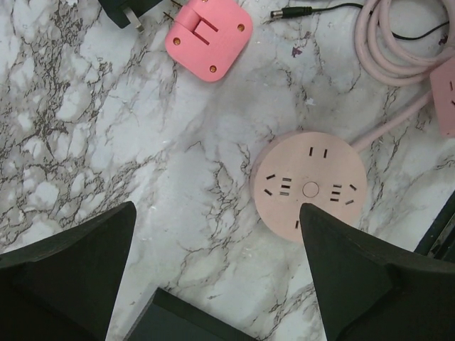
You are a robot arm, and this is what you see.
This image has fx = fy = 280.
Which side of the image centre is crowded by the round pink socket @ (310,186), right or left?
right

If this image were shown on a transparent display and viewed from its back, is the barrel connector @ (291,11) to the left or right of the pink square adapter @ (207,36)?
left

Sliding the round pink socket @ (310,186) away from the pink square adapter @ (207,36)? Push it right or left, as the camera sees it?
right

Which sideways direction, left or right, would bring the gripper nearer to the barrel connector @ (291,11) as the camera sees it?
right

